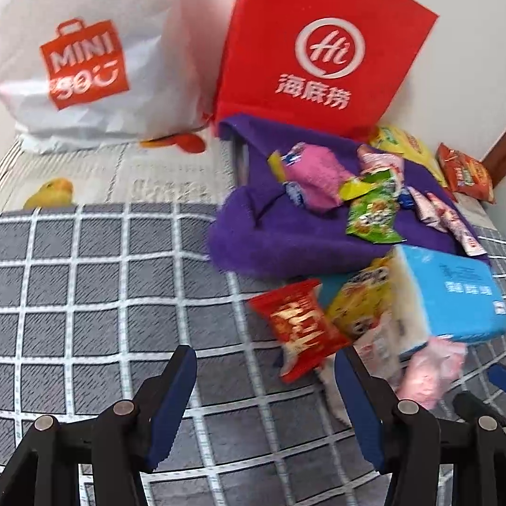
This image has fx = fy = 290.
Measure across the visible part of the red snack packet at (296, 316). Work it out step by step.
Physical span ≈ 6.5 cm
Endpoints: (282, 286), (319, 366)
Apparent span = sqrt((319 - 282)^2 + (366 - 286)^2) = 88 px
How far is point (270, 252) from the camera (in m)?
0.21
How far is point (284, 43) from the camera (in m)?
0.25
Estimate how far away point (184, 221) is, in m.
0.23
